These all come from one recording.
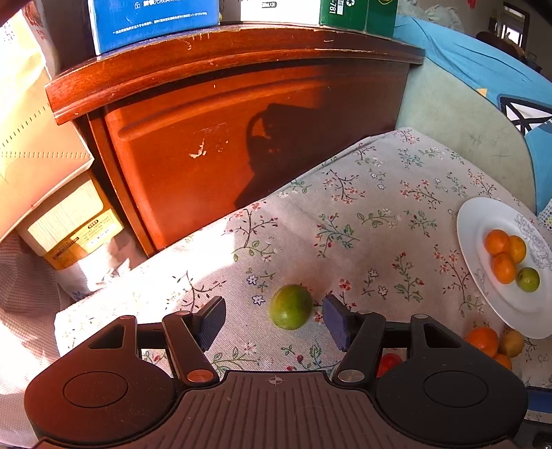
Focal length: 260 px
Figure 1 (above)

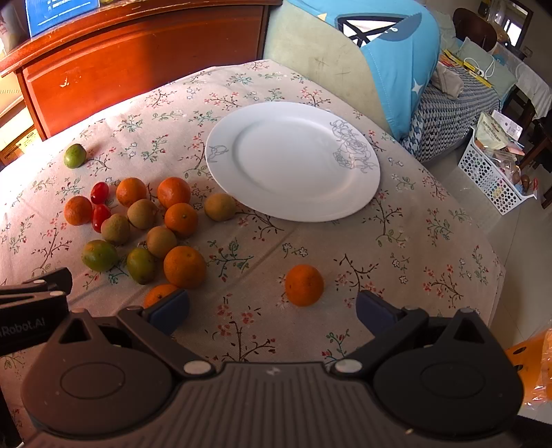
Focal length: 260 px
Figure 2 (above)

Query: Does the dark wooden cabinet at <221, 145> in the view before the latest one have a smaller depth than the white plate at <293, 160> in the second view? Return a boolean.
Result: True
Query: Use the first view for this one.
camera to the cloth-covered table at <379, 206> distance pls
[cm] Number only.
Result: 27.0
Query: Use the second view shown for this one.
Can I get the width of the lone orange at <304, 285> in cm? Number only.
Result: 3.1
